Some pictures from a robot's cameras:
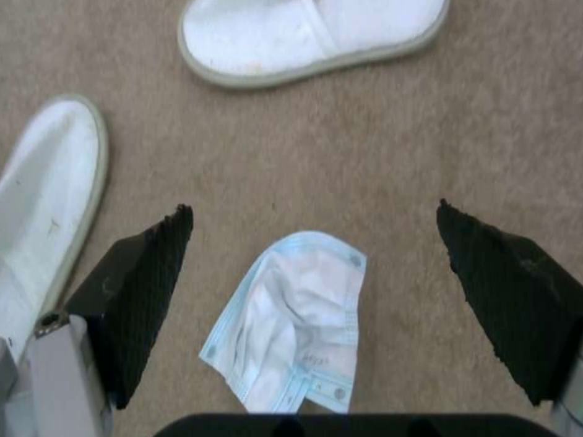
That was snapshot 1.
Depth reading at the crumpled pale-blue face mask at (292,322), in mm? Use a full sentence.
The range from the camera to the crumpled pale-blue face mask at (292,322) is 228 mm.

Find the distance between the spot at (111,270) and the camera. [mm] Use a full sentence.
The range from the camera to the spot at (111,270) is 82 mm.

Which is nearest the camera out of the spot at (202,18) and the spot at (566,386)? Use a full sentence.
Checking the spot at (202,18) against the spot at (566,386), the one with less depth is the spot at (566,386).

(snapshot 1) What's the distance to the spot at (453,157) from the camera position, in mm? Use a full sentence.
The camera is separated from the spot at (453,157) by 272 mm.

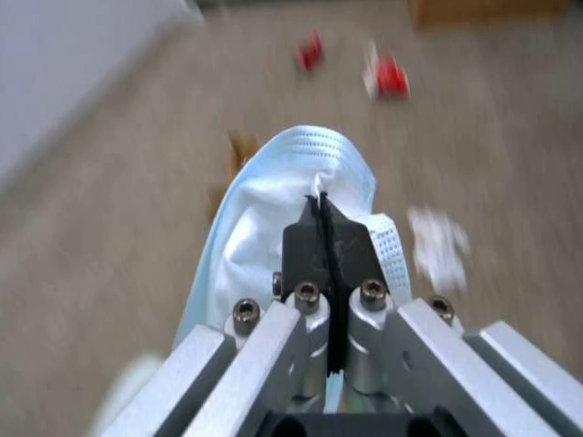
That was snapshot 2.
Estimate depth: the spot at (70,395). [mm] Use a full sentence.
The camera is separated from the spot at (70,395) by 487 mm.

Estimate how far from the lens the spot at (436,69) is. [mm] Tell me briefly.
The camera depth at the spot at (436,69) is 896 mm.

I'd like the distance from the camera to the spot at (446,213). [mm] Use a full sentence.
The picture puts the spot at (446,213) at a depth of 582 mm.

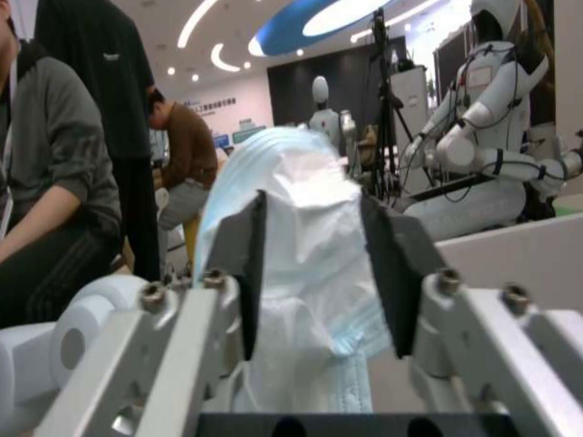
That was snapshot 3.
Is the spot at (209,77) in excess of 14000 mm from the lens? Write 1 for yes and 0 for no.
0

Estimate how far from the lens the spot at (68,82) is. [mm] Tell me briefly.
The spot at (68,82) sits 952 mm from the camera.

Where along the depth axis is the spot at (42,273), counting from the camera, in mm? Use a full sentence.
The estimated depth of the spot at (42,273) from the camera is 754 mm.

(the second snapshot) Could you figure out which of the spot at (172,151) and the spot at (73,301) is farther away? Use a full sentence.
Of the spot at (172,151) and the spot at (73,301), the one sitting further away is the spot at (172,151).

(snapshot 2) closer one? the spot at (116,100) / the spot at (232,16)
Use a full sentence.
Comparing the spot at (116,100) and the spot at (232,16), the smaller distance from the camera belongs to the spot at (116,100).

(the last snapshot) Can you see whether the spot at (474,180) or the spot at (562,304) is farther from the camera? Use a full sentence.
When the spot at (474,180) and the spot at (562,304) are compared by camera distance, the farther is the spot at (474,180).

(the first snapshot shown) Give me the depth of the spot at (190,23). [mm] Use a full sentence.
The distance between the lens and the spot at (190,23) is 312 mm.

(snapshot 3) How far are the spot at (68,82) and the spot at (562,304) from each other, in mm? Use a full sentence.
The segment joining the spot at (68,82) and the spot at (562,304) has a length of 1497 mm.

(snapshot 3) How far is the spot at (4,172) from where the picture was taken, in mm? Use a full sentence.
From where the picture was taken, the spot at (4,172) is about 919 mm away.

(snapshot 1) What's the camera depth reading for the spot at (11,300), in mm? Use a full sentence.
Looking through the camera, the spot at (11,300) is about 266 mm away.

